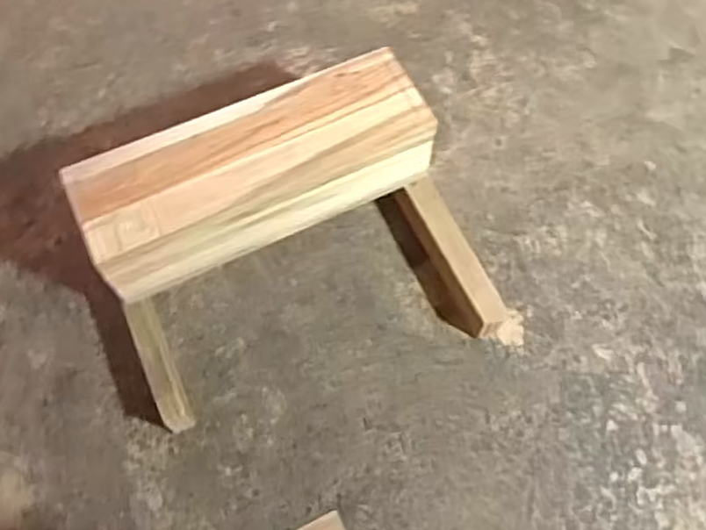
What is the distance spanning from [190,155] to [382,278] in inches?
19.87

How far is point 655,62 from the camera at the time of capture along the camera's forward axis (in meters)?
1.808

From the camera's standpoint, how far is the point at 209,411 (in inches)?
56.94

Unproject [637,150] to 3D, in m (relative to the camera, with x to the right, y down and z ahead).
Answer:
(0.699, -0.282, 1.686)

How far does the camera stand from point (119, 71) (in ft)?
5.838

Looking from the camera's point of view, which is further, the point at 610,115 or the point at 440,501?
the point at 610,115

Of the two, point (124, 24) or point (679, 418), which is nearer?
point (679, 418)

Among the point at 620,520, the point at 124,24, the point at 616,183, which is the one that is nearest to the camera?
the point at 620,520

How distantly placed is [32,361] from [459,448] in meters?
0.962

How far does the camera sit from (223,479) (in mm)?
1383

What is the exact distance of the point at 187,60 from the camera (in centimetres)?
184.4

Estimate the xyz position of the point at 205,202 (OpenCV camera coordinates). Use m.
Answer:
(-0.284, -0.121, 1.321)

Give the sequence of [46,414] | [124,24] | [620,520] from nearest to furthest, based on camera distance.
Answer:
[620,520], [46,414], [124,24]

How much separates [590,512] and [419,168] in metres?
0.774

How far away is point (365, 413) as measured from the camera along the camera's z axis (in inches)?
56.57

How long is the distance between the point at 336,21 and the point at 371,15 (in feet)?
0.312

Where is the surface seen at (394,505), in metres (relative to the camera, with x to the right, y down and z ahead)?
(0.083, 0.479, 1.363)

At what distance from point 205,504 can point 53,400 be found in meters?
0.427

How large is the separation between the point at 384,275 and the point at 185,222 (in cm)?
46.9

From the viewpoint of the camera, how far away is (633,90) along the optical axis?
5.726 ft

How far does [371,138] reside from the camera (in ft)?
4.556

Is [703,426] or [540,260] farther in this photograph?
[540,260]

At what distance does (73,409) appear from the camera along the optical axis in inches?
58.72
